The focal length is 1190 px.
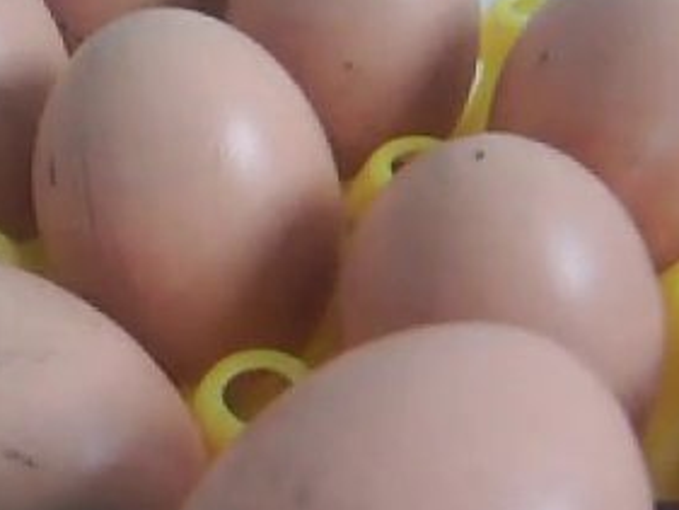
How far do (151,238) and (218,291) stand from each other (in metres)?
0.011

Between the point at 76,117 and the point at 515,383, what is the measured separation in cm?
8.5

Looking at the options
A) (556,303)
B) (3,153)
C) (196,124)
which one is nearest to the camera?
(556,303)

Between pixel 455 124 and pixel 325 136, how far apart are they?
3.4cm

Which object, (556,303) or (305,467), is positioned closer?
(305,467)

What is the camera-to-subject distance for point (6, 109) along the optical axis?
0.585ft

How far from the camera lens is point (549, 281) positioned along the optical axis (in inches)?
5.33

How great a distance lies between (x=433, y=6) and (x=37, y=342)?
8.7 centimetres

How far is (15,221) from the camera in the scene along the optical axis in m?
0.184

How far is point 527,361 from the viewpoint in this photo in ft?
0.321

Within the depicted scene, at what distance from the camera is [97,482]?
0.128 meters

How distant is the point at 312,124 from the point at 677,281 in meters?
0.055

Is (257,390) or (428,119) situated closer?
(257,390)

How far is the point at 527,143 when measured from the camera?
147 mm

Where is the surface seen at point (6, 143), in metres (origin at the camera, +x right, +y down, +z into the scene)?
(-0.049, -0.016, 0.179)

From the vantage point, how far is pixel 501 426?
9.1 cm

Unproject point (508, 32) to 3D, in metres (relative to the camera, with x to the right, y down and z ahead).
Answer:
(0.029, -0.038, 0.203)

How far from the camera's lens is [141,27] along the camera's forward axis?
0.162 m

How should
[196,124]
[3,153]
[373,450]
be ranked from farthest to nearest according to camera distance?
[3,153] > [196,124] > [373,450]

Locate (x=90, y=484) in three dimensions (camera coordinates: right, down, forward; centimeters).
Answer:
(-2.6, 2.4, 12.7)

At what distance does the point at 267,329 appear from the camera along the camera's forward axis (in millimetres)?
165

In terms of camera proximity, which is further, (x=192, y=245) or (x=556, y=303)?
(x=192, y=245)
